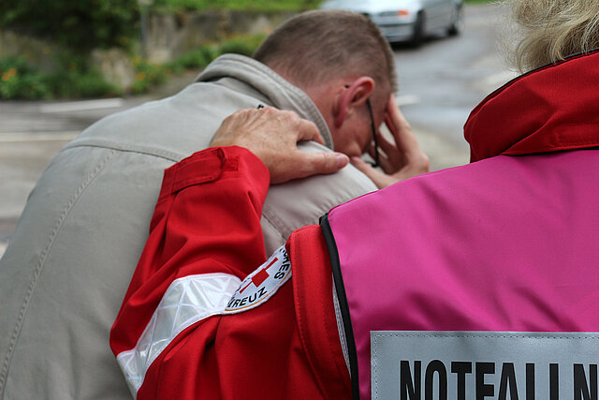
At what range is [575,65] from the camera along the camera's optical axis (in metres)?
1.01

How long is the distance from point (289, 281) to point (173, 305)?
0.90 feet

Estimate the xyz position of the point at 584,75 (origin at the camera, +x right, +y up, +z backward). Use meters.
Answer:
(0.42, 0.18, -1.00)

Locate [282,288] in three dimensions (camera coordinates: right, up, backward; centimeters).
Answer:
(-3, -15, -111)

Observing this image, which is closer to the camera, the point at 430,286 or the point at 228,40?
the point at 430,286

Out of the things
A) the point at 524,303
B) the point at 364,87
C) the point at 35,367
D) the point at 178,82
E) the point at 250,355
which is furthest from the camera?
the point at 178,82

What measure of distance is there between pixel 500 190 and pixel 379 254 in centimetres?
21

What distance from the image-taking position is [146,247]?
1510mm

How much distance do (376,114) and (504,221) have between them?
1.65 m

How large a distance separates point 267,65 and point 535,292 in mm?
1574

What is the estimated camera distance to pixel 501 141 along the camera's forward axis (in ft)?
3.59

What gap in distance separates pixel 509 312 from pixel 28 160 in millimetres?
7908

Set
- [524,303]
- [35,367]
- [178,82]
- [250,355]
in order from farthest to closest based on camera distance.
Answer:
[178,82], [35,367], [250,355], [524,303]

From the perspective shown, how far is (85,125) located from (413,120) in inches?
191

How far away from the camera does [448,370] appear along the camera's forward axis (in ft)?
3.14

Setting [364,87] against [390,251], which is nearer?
[390,251]

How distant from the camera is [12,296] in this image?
1735 mm

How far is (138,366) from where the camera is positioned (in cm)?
131

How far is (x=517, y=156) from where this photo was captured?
1075 mm

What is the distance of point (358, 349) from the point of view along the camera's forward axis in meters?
0.99

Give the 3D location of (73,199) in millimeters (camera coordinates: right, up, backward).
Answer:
(-606, 3, -1811)

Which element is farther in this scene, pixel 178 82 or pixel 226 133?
pixel 178 82

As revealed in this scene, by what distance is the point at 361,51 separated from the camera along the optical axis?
241 centimetres
